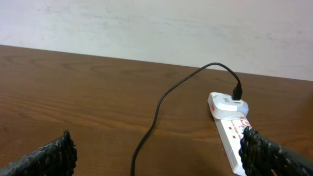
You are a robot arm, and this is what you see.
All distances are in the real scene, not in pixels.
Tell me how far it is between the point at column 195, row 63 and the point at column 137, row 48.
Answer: 215 mm
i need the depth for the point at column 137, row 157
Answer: 279 mm
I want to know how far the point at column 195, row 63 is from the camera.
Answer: 617 mm
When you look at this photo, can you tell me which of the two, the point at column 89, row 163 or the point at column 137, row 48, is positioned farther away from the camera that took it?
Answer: the point at column 137, row 48
